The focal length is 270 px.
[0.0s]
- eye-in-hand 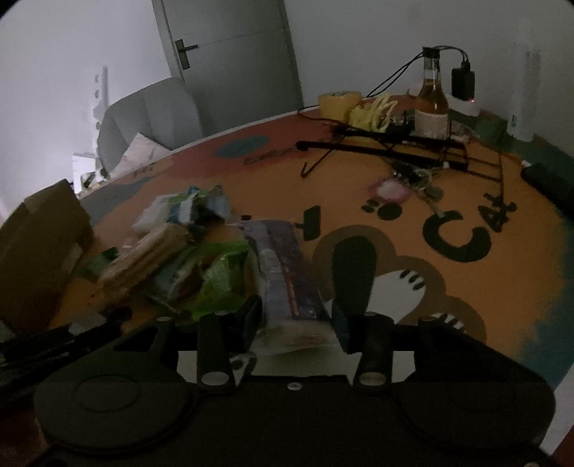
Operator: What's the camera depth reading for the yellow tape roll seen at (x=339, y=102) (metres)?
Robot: 0.408 m
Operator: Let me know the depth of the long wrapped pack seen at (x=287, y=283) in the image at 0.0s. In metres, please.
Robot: 0.135 m
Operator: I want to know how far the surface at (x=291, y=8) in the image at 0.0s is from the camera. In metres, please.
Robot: 1.289 m
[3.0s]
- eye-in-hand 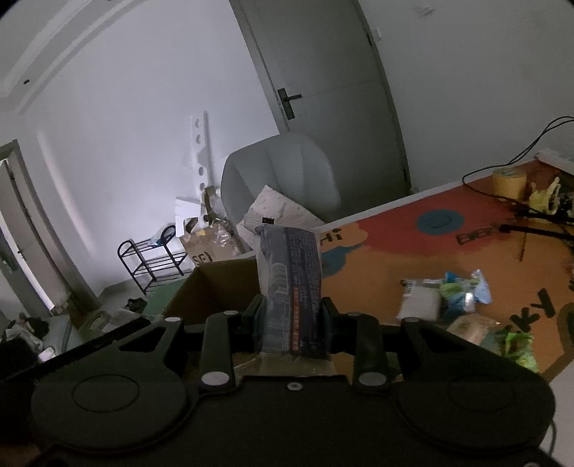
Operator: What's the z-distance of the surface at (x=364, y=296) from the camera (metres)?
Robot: 0.357 m
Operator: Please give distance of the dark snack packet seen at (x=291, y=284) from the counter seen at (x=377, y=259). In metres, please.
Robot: 0.318 m
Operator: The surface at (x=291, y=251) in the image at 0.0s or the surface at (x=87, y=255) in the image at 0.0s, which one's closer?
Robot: the surface at (x=291, y=251) in the image at 0.0s
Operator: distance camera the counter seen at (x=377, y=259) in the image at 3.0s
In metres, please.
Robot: 0.419 m
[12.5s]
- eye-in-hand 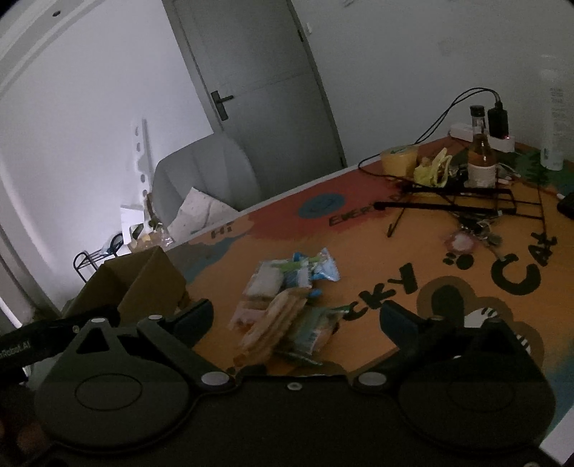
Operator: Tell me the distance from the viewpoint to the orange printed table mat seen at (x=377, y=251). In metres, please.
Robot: 0.348 m
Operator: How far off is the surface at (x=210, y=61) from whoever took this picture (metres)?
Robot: 1.528 m
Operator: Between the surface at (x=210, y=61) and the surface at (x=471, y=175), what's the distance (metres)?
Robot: 1.853 m
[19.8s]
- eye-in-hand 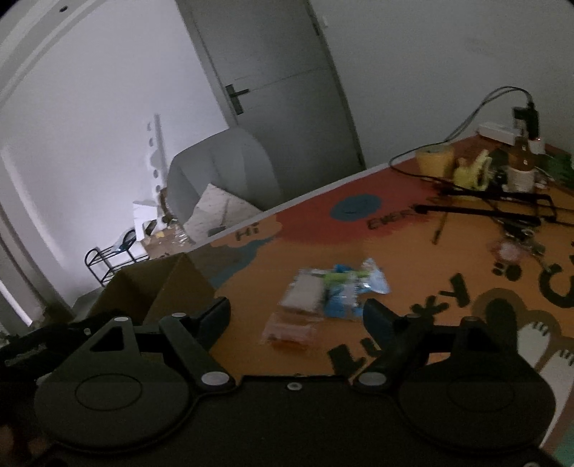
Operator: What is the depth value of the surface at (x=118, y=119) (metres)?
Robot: 1.528 m
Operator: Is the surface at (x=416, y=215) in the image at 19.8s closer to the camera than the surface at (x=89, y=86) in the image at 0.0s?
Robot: yep
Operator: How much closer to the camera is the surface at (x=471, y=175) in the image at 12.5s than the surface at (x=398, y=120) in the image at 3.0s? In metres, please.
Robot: 1.392 m
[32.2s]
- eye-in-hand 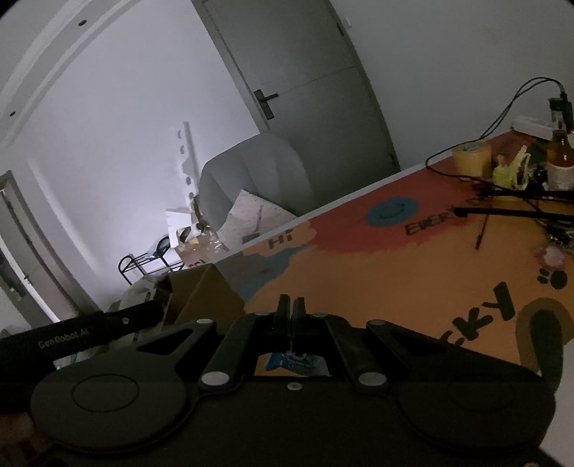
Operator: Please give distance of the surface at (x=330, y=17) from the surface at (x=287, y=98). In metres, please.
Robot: 0.725 m
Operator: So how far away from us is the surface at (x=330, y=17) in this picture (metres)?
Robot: 1.416 m
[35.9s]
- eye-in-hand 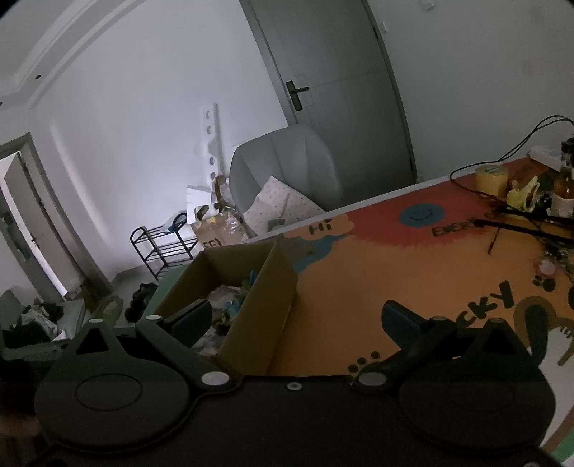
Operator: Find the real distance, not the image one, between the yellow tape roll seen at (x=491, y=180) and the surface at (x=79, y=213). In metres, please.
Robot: 3.128 m
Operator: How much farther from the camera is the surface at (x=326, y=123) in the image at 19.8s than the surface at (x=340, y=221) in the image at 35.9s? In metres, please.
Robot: 1.289 m
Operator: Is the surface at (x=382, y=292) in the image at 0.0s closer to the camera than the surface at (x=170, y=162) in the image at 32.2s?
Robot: yep
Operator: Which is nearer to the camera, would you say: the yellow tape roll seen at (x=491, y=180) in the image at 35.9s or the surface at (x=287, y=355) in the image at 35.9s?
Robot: the surface at (x=287, y=355) in the image at 35.9s
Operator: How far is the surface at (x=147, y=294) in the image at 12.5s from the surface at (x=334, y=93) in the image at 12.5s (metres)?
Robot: 1.784 m
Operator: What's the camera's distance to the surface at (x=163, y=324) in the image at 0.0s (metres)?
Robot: 0.083 m
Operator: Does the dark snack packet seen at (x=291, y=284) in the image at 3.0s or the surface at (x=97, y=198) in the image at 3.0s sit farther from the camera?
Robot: the surface at (x=97, y=198) in the image at 3.0s
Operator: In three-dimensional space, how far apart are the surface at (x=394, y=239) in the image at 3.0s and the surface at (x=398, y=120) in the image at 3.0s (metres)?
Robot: 1.681 m
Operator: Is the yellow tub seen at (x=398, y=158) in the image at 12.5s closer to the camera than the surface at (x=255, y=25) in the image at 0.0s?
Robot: yep
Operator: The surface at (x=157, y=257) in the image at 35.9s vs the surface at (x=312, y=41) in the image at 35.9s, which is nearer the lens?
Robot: the surface at (x=312, y=41) in the image at 35.9s
